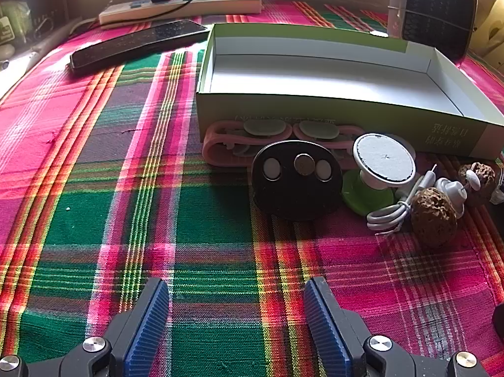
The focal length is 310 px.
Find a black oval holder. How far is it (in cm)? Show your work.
Position in the image: (298, 181)
Edges: (251, 180), (342, 180)
Apparent span = 342 − 251 = 91 px
Real span ≈ 4.5 cm
Distance from the camera = focal length × real span ÷ apparent span = 310 × 4.5 ÷ 91 = 15.3 cm
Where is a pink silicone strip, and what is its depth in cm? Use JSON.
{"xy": [231, 140], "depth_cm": 16.1}
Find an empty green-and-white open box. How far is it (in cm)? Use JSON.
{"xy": [335, 79], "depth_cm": 24.4}
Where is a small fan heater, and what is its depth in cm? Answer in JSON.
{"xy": [433, 5], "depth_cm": 24.4}
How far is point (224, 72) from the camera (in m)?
0.25
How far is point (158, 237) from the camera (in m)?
0.14
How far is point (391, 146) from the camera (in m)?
0.14
